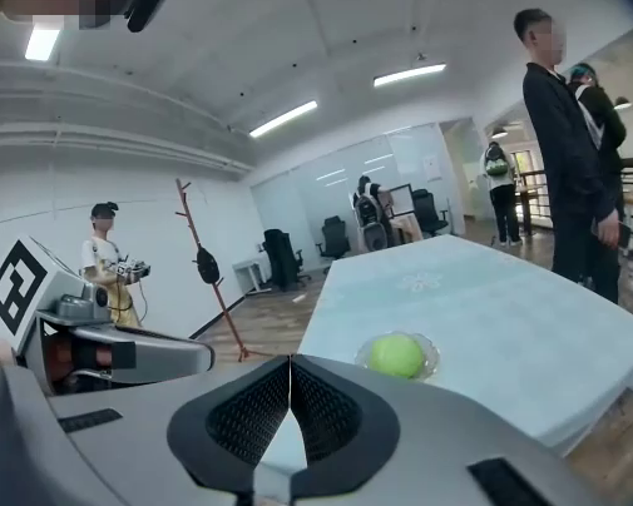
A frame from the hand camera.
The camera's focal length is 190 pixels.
[INFO] range to the surface at column 425, row 278 (feet): 2
[INFO] range to the surface at column 385, row 125 (feet): 12
[INFO] range to the surface at column 201, row 254 (feet): 4
[INFO] range to the surface at column 443, row 197 (feet): 12
[INFO] range to the surface at column 400, row 140 (feet): 12
[INFO] range to the surface at column 188, row 252 (feet): 8
[INFO] the surface at column 252, row 307 observed depth (feet): 10
